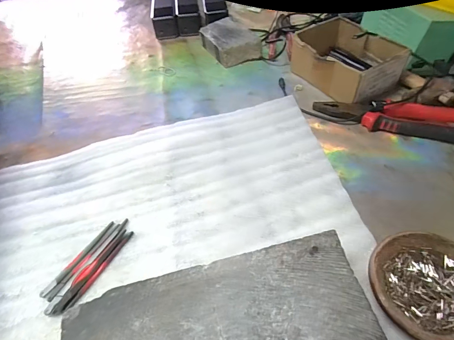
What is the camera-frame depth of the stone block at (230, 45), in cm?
63.9
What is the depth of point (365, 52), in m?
0.510
